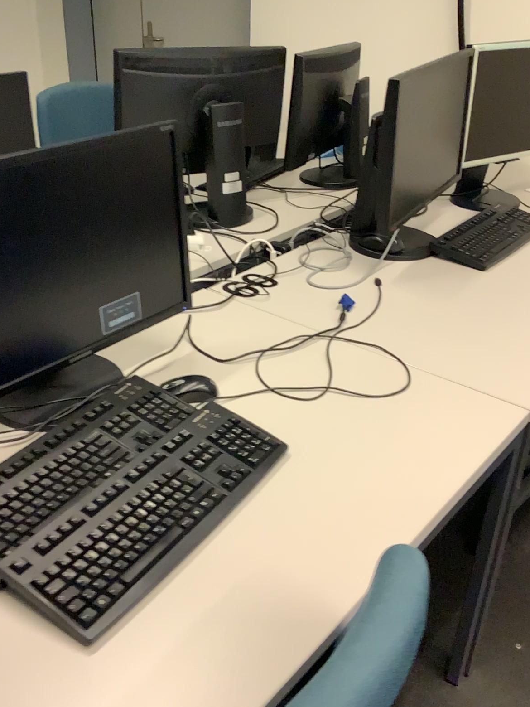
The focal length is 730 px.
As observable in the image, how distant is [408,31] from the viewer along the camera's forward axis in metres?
2.85

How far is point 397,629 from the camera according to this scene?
63 centimetres

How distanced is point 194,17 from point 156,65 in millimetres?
1971

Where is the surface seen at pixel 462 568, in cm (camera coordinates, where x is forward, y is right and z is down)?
(197, 52, 57)

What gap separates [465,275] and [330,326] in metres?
0.47

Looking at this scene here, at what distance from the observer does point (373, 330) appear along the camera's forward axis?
1.58m

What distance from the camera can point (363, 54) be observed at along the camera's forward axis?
298 cm

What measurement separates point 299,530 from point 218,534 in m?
0.12

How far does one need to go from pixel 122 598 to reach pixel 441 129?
1609 mm

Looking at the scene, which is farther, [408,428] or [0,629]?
[408,428]

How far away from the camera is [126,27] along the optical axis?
4003 mm

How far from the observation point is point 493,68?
2.14m

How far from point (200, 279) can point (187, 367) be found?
467mm

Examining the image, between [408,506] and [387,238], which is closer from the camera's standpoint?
[408,506]

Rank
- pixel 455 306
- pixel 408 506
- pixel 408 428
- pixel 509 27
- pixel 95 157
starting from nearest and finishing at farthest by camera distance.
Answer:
pixel 408 506, pixel 95 157, pixel 408 428, pixel 455 306, pixel 509 27

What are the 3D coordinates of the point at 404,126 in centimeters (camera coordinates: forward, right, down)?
(170, 33, -53)

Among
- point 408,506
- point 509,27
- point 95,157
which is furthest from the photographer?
point 509,27

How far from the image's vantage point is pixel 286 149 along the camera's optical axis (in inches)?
91.5

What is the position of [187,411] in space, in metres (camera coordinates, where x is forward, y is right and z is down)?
(1.21, -0.13, 0.10)

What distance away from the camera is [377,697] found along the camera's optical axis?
598mm

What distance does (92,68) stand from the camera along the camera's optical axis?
431cm

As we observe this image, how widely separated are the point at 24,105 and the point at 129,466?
0.84 meters

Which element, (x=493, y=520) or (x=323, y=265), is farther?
(x=323, y=265)
